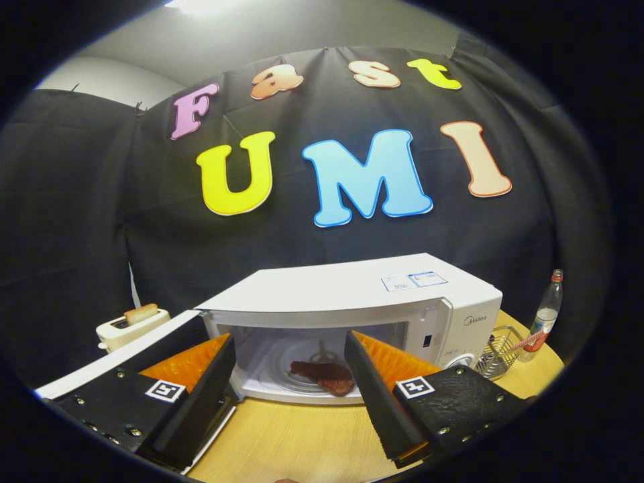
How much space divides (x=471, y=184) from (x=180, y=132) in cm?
114.6

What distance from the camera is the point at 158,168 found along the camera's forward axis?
713mm

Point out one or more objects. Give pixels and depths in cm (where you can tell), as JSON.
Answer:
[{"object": "toaster", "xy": [127, 327], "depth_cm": 30.9}, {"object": "clear bottle", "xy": [546, 312]}, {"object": "round glass turntable", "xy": [288, 378]}, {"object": "microwave", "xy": [365, 295], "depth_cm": 26.2}, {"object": "pale wooden bench", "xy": [325, 436]}, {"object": "food", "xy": [325, 377], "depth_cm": 30.0}]

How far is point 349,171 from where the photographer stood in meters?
0.625

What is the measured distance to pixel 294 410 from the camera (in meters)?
0.269

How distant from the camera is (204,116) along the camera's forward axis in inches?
27.96

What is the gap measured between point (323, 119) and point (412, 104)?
32.9 cm

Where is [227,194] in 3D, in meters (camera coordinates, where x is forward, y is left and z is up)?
(0.694, 0.320, 0.189)

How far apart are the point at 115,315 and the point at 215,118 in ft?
3.510

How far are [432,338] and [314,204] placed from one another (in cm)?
53.3

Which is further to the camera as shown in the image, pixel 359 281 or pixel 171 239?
pixel 171 239

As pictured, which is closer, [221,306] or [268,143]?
[221,306]

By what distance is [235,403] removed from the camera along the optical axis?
274mm

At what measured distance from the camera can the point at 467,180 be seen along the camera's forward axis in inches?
20.72

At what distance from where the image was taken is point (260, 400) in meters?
0.295

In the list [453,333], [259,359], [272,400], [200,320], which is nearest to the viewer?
[453,333]

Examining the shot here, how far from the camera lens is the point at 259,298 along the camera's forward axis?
285 mm

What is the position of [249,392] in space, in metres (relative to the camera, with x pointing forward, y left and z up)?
(0.281, 0.115, -0.305)
